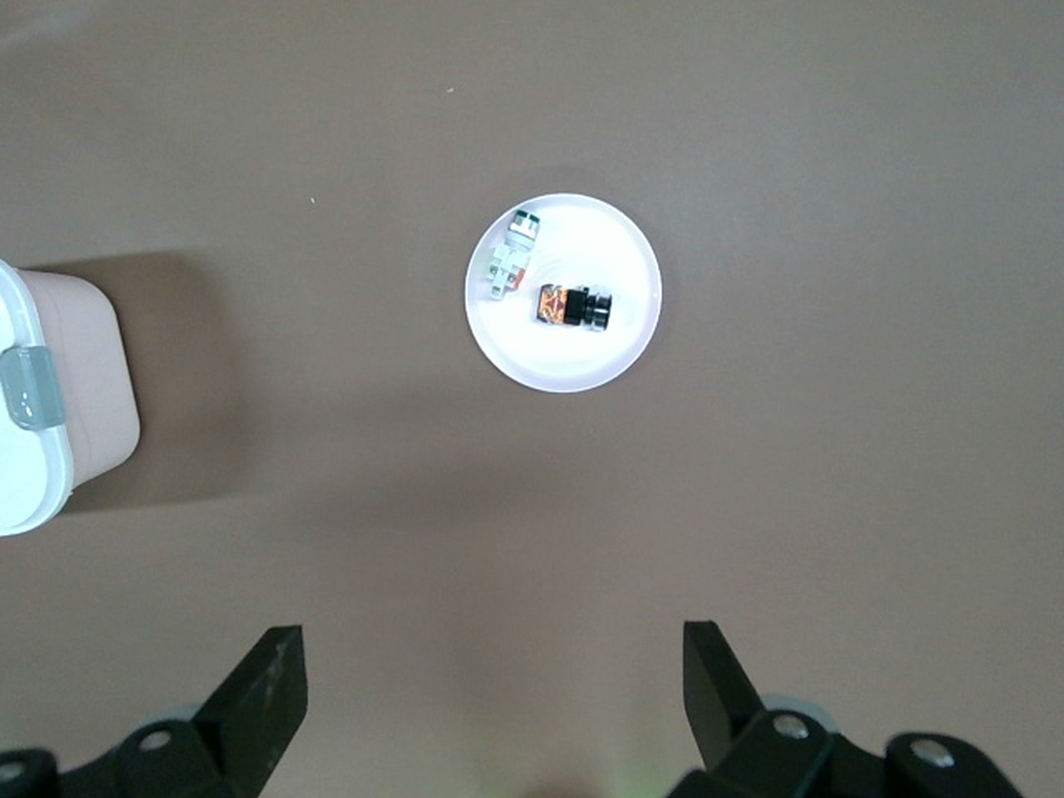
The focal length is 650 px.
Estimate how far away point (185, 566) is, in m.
0.69
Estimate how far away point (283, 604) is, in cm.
68.9
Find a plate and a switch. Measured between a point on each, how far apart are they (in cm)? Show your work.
Plate: at (549, 368), depth: about 62.7 cm
Switch: at (574, 306), depth: about 59.3 cm
Offset in the image plane: about 5.9 cm
Depth offset = 62.7 - 59.3 = 3.4 cm
Distance = sqrt(offset in the image plane^2 + depth offset^2) = sqrt(5.9^2 + 3.4^2) = 6.8 cm
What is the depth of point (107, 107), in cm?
61.2
